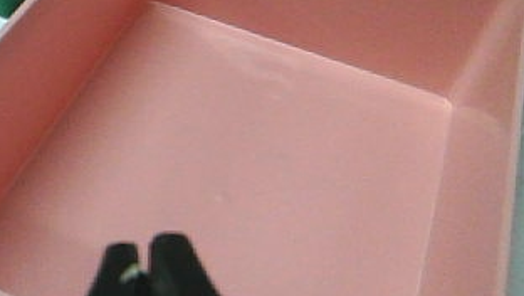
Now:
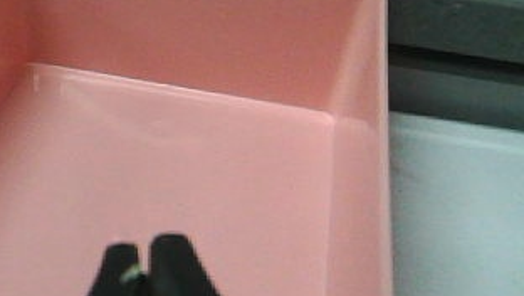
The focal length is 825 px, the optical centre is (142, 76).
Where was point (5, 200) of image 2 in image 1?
[115, 142]
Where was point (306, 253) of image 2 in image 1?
[404, 241]
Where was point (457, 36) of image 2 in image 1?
out of view
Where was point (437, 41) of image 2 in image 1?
out of view
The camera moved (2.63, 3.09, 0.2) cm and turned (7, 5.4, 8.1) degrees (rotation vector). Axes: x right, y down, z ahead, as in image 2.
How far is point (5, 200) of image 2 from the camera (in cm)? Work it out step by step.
Same point in image 1: (115, 142)
Lens distortion: small
Corrected for the turn = (115, 142) rotated by (-7, -5.4, -8.1) degrees = (53, 254)
Shift in y = 254 - 200 = 54 px
Pixels from centre = 254 - 76 = 178 px
Depth = (focal length * move down - pixels from centre * move ahead) / shift = (825 * 3.09 - 178 * 0.2) / 54 = (2549.25 - 35.6) / 54 = 2513.65 / 54 = 46.5 cm
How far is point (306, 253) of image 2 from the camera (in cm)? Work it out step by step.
Same point in image 1: (404, 241)
Lens distortion: small
Corrected for the turn = (404, 241) rotated by (-7, -5.4, -8.1) degrees = (355, 309)
Shift in y = 309 - 253 = 56 px
Pixels from centre = 309 - 76 = 233 px
Depth = (focal length * move down - pixels from centre * move ahead) / shift = (825 * 3.09 - 233 * 0.2) / 56 = (2549.25 - 46.6) / 56 = 2502.65 / 56 = 44.7 cm
